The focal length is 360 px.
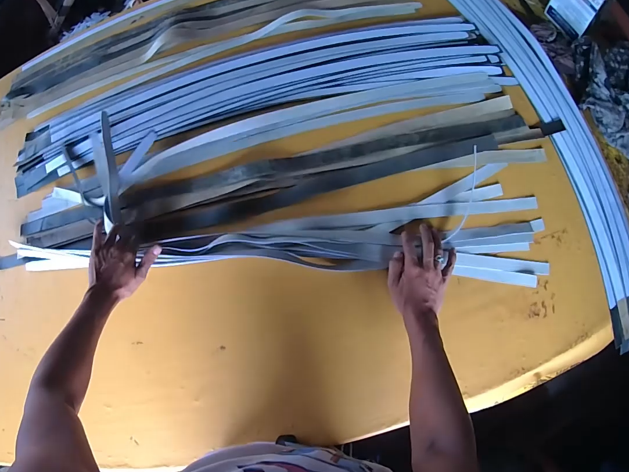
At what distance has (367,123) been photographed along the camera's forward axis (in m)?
0.665

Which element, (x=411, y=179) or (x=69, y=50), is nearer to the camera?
(x=411, y=179)

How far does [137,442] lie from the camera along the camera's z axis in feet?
1.744

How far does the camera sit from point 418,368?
1.596 ft

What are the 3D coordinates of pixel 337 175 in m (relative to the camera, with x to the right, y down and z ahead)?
(0.043, -0.109, 0.645)

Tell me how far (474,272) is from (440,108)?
0.334 meters

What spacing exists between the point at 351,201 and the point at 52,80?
2.815ft

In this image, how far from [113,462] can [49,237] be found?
50.3cm

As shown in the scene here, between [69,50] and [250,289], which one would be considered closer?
[250,289]

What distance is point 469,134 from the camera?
67.6cm

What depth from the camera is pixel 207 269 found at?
59.2 cm

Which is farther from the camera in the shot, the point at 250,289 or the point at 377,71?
the point at 377,71

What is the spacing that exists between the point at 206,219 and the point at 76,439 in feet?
1.416

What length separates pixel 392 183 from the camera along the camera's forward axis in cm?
64.4

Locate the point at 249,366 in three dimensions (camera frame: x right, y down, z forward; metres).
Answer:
(-0.106, 0.224, 0.576)

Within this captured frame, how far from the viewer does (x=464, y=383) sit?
22.13 inches

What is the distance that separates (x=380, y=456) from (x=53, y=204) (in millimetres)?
989

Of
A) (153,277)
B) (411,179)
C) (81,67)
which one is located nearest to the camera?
(153,277)

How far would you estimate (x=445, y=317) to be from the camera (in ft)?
1.968

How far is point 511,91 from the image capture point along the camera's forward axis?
70.4 centimetres

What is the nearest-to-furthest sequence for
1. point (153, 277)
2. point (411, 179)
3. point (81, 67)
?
point (153, 277)
point (411, 179)
point (81, 67)

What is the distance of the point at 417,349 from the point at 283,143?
1.408 feet

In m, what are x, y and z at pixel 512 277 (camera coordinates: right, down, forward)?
(0.380, 0.070, 0.600)
